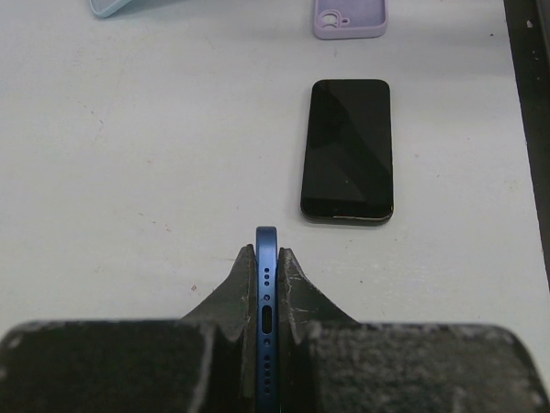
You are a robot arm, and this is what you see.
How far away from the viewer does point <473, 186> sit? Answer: 27.8 cm
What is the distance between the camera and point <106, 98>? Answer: 38.6 cm
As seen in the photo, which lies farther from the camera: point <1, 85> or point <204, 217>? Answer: point <1, 85>
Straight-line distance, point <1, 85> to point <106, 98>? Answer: 15.0 cm
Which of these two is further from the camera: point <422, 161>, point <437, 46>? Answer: point <437, 46>
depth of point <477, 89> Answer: 32.0 cm
